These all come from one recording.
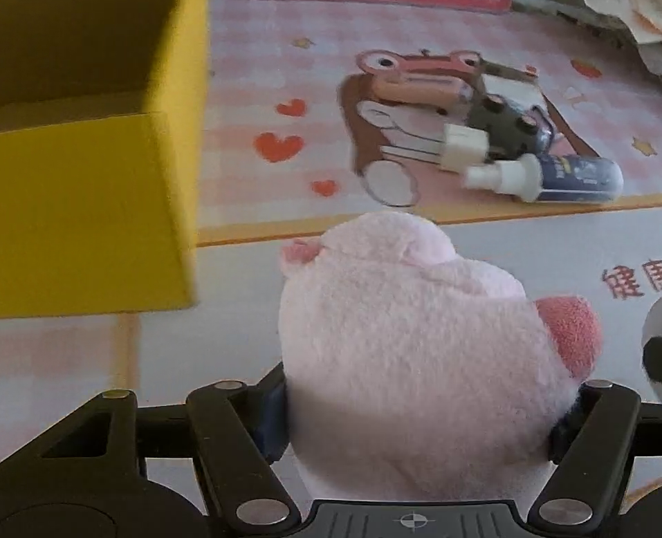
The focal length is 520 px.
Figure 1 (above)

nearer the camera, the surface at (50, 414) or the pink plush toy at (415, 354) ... the pink plush toy at (415, 354)
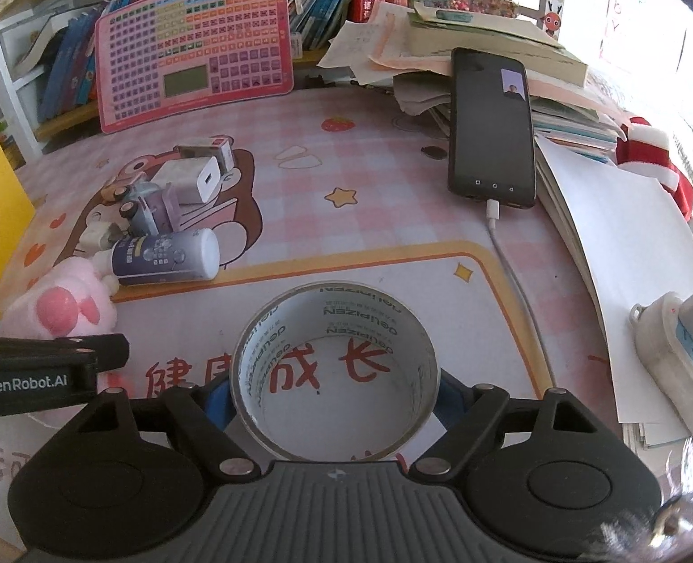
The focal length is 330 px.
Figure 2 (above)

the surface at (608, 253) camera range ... 0.199 metres
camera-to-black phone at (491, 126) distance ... 0.243 metres
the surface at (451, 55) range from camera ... 0.257 metres
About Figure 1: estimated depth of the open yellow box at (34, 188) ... 0.183 metres
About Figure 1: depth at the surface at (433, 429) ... 0.098 metres
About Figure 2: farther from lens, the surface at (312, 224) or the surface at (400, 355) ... the surface at (312, 224)
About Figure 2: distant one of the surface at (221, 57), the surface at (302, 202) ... the surface at (221, 57)
